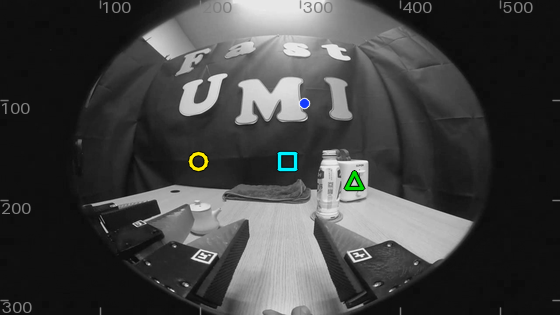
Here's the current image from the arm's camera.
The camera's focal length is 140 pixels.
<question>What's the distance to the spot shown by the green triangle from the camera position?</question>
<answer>45cm</answer>
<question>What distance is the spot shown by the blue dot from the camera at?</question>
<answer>68cm</answer>
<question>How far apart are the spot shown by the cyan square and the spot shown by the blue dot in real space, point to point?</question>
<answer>36cm</answer>
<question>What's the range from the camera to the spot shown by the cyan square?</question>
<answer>70cm</answer>
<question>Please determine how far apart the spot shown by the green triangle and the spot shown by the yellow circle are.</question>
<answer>80cm</answer>
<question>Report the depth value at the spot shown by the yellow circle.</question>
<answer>72cm</answer>
